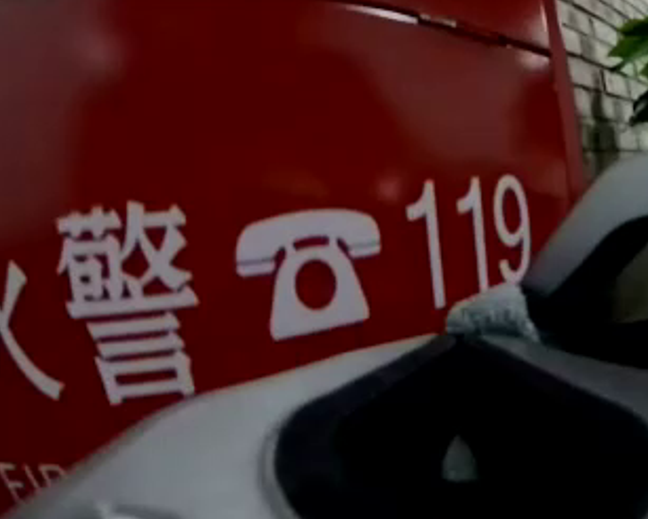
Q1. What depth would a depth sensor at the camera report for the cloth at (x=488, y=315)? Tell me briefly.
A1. I'd say 103 mm.

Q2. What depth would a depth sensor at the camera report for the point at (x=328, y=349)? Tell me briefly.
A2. I'd say 115 mm.

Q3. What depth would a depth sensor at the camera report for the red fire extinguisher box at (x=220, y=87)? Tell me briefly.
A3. I'd say 95 mm.

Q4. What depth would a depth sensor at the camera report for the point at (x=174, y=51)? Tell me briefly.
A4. I'd say 90 mm.

